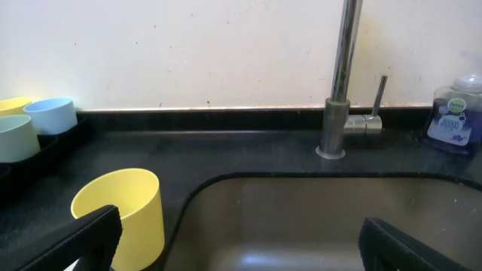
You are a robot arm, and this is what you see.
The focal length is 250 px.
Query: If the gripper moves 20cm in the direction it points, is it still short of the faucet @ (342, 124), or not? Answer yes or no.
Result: Yes.
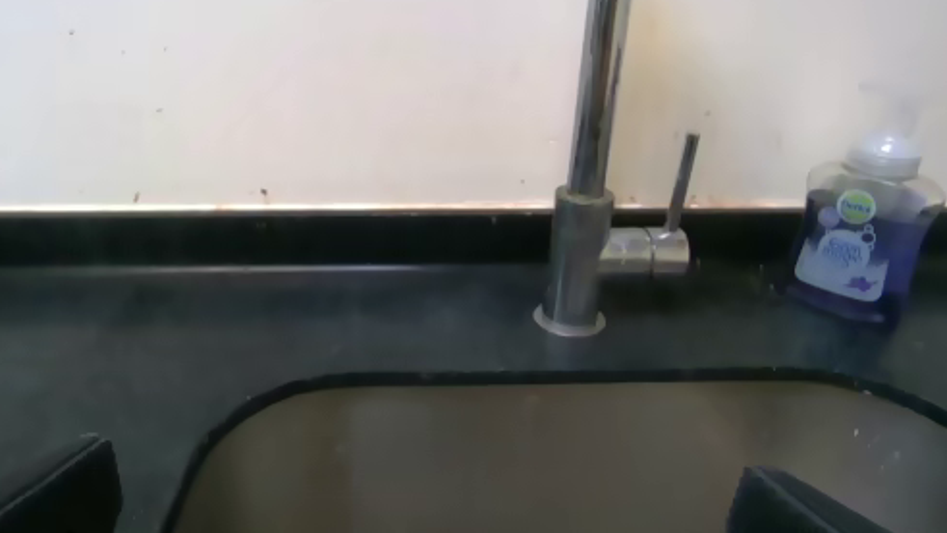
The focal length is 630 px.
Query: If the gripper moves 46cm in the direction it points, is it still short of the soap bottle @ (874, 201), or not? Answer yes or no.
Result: No.
